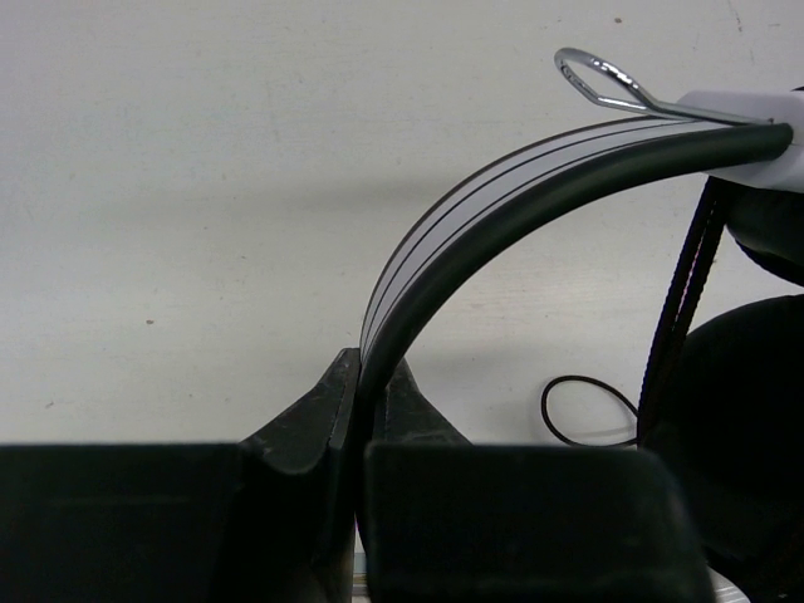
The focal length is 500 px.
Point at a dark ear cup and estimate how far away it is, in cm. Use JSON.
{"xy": [726, 432], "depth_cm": 15.8}
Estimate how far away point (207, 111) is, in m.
0.483
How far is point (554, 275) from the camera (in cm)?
44.4
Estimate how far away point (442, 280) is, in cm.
9.7
